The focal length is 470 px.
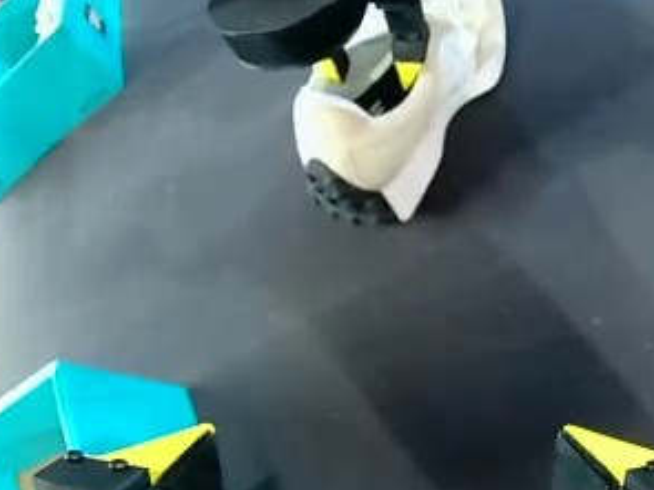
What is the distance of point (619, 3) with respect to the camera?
1.214ft

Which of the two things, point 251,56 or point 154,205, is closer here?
point 251,56

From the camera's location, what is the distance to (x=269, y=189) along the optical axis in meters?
0.420

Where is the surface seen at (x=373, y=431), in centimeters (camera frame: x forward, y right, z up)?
(31.6, 3.1, -13.3)

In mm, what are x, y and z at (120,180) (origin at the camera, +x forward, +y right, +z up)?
(500, -238, 74)

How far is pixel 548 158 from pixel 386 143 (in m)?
0.138

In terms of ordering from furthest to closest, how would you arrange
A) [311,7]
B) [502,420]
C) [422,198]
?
[422,198], [502,420], [311,7]

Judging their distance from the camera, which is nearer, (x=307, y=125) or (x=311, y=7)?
(x=311, y=7)

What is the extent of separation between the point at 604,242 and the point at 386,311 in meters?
0.172

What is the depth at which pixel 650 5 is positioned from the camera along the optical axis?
0.357m

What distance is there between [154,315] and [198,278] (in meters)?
0.059

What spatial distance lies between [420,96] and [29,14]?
0.832m

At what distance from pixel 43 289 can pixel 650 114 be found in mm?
663

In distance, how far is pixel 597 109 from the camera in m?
0.340

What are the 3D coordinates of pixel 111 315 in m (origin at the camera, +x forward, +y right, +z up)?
(0.435, -0.218, -0.069)

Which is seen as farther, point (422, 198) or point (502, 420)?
point (422, 198)

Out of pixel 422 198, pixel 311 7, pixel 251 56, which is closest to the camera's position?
pixel 311 7

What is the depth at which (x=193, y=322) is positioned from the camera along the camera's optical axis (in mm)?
398

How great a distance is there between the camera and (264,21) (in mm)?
179

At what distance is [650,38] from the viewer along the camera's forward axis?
0.345 m

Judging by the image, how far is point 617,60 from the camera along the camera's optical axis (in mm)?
349

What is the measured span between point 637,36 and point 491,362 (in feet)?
1.134

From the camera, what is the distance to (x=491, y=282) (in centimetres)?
32.4
